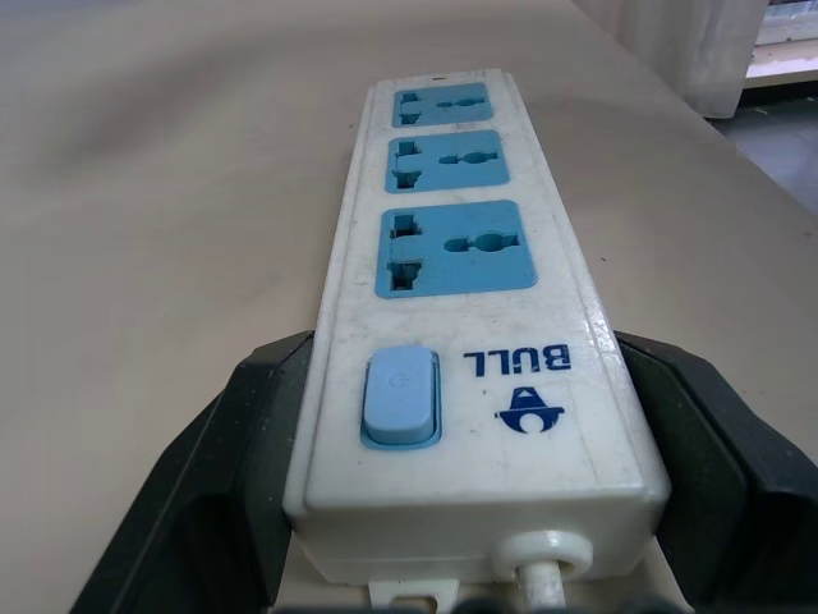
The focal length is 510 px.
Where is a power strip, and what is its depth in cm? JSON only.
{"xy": [460, 294], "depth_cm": 10.0}
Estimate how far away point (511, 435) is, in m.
0.076
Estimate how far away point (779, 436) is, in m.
0.063
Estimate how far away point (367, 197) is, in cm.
13.2
